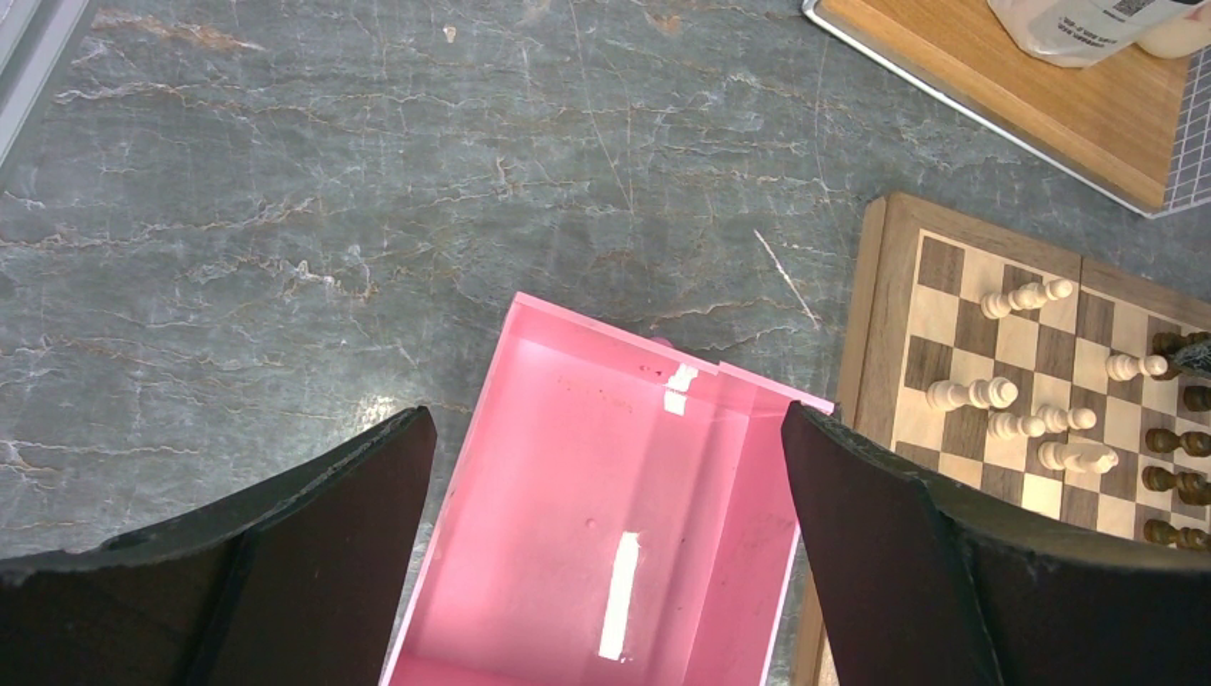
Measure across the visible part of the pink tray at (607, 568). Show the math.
Real size: about 16.1 cm
Edge pixels: (450, 487), (783, 599)
Size in the image = sqrt((783 - 450)^2 + (599 - 487)^2) = 351 px
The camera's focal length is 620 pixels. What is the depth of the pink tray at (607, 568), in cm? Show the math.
Depth = focal length * real size / size in the image = 620 * 16.1 / 351 = 28.4 cm
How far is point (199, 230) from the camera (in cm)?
28.7
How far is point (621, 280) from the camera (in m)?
0.34
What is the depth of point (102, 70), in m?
0.28
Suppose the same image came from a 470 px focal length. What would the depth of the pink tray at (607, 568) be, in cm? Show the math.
Depth = focal length * real size / size in the image = 470 * 16.1 / 351 = 21.6 cm
